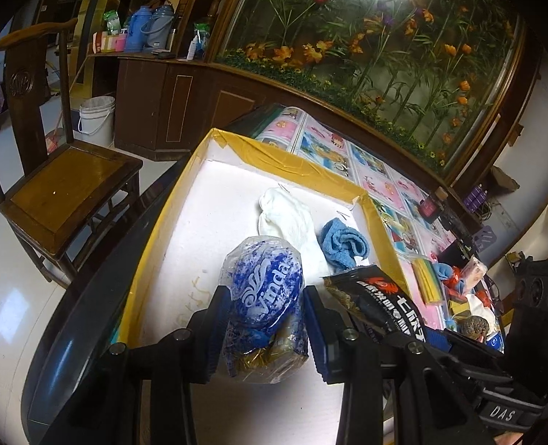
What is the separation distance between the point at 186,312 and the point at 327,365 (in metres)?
0.107

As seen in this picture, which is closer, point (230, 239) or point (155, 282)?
point (155, 282)

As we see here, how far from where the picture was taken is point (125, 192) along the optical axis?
0.665 metres

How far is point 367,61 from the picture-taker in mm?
987

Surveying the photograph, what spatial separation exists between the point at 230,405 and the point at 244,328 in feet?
0.218

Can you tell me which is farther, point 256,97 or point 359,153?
point 256,97

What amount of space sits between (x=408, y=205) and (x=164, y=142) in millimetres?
1481

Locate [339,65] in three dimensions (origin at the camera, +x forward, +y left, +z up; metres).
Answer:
(1.043, -0.392, 0.935)

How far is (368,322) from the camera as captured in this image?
12.7 centimetres

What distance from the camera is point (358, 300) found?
0.136 meters

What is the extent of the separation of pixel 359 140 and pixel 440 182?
69.3cm

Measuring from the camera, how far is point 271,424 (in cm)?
10.2

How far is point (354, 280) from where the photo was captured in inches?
6.06

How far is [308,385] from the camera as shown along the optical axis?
0.133 metres

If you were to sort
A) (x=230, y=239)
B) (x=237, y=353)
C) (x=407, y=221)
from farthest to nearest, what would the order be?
1. (x=407, y=221)
2. (x=230, y=239)
3. (x=237, y=353)

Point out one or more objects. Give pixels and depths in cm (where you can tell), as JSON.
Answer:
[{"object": "yellow-rimmed tray", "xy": [286, 158], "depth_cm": 27.5}, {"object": "black bag", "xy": [380, 305], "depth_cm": 12.9}, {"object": "white cloth", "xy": [286, 218], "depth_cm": 21.0}, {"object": "wooden chair", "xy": [65, 185]}, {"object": "rolled blue cloth", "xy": [344, 243], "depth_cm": 21.2}, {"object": "blue-and-clear Vinda tissue pack", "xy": [264, 297]}]

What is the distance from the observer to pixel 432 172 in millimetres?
1254

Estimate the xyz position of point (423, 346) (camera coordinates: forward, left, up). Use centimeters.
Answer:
(6.2, -5.9, -4.7)
